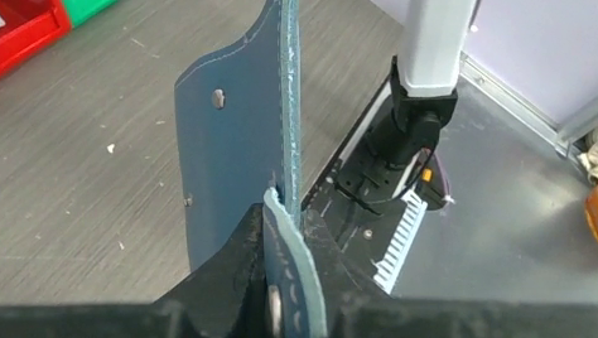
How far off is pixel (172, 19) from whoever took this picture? 0.678m, roughly.
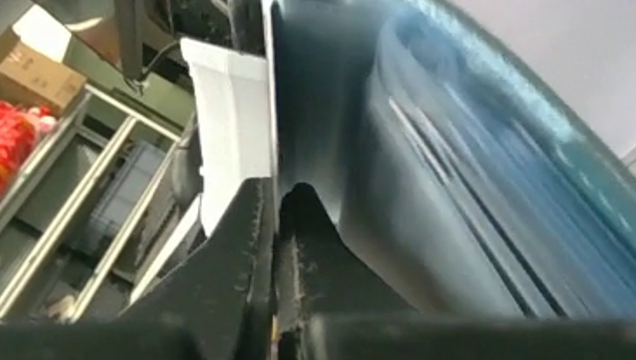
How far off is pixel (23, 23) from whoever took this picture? 4.324m, roughly.
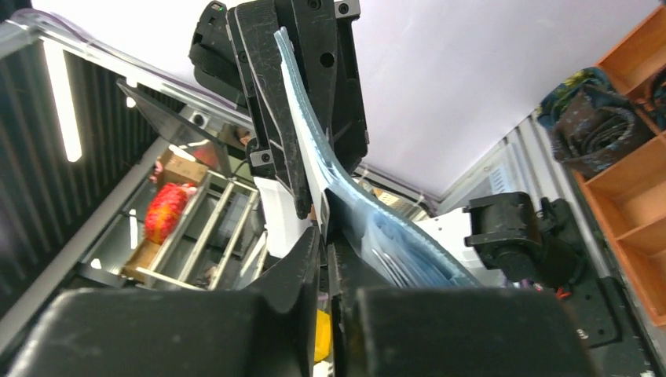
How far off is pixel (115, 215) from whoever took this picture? 3.838m, roughly.
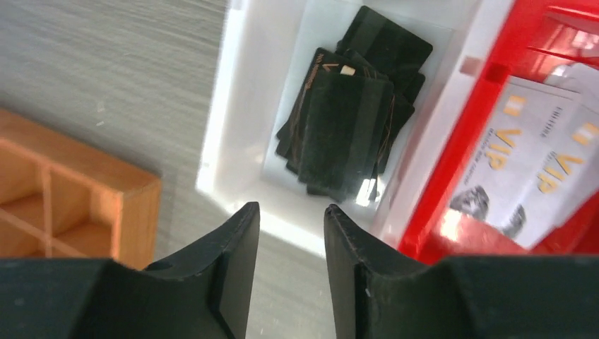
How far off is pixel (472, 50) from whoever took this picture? 0.124m, roughly.
